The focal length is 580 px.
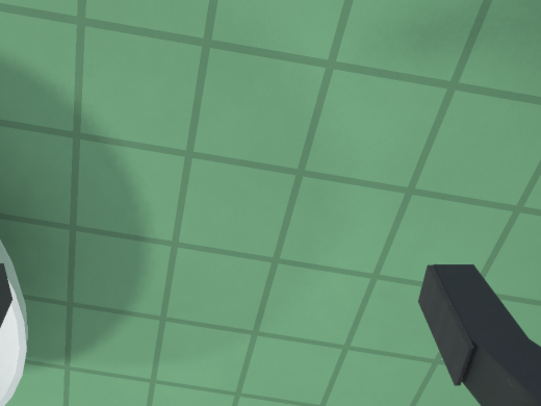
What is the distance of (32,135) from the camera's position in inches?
8.81

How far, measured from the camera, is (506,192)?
24.7 cm

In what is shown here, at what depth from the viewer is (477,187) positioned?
245 millimetres

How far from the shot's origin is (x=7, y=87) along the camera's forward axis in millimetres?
213

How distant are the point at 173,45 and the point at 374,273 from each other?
0.135 m

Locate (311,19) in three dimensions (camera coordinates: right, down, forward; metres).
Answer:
(0.014, -0.065, 0.205)

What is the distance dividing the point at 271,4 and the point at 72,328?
0.600 feet

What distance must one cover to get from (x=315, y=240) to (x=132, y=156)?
8.8 cm

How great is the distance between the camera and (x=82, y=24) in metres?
0.202

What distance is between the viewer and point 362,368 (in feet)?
0.983

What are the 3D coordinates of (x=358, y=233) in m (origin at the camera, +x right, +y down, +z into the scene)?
(0.037, 0.013, 0.255)

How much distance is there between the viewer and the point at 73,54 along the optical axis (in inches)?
8.16

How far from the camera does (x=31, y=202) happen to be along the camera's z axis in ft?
0.788

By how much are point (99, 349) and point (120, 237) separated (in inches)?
2.87

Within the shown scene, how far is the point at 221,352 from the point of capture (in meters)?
0.291

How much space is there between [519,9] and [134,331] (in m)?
0.214

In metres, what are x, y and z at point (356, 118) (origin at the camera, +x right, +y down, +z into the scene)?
(0.032, -0.033, 0.226)
